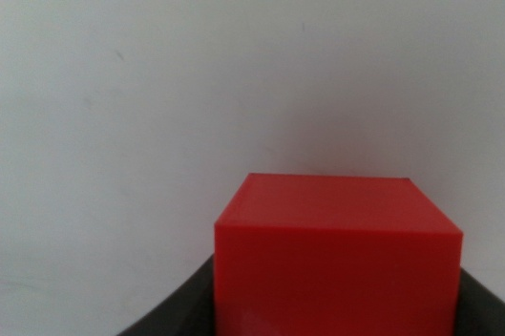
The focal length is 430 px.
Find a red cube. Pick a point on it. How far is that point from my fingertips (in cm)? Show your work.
Where the fingertips would meet: pixel (327, 285), depth ≈ 11.9 cm
Red cube: pixel (336, 257), depth ≈ 9.1 cm
Forward = object depth − fingertip depth = 9.1 − 11.9 = -2.8 cm
Right of the fingertips ≈ 0.0 cm
Down from the fingertips ≈ -1.3 cm
Straight-line distance = √(forward² + right² + down²) = √((-2.8)² + 0.0² + (-1.3)²) = 3.1 cm
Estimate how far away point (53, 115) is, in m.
0.15
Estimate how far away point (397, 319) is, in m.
0.09
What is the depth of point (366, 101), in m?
0.14
